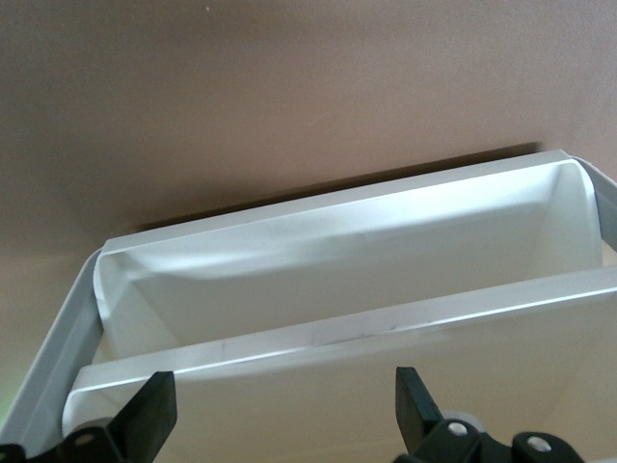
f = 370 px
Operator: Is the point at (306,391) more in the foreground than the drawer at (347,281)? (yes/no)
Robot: yes
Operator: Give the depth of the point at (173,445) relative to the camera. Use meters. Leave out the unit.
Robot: 0.198
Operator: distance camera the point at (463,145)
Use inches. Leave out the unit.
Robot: 7.9
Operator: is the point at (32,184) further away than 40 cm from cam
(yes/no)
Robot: no
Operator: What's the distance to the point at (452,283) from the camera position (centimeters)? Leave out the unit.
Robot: 24.5
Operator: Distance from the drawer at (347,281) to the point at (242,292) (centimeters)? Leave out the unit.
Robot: 6.5
